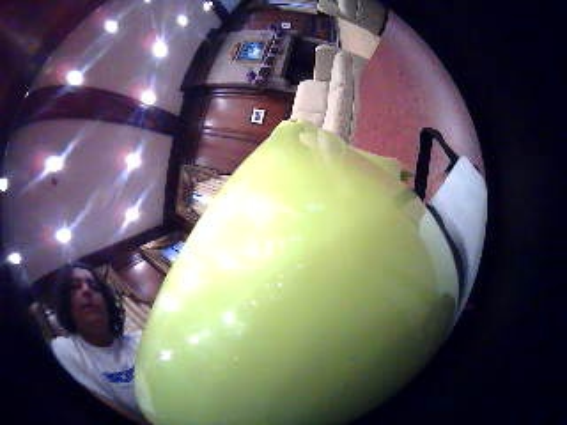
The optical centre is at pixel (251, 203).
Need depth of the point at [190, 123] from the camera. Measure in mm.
Depth: 3600 mm.
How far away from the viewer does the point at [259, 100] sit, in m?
The camera is 2.933 m from the point at [259, 100].
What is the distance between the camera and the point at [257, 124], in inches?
121.1 in.
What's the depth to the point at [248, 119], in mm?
Close to 3110 mm.
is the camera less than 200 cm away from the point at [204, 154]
No.
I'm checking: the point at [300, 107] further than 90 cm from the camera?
Yes.
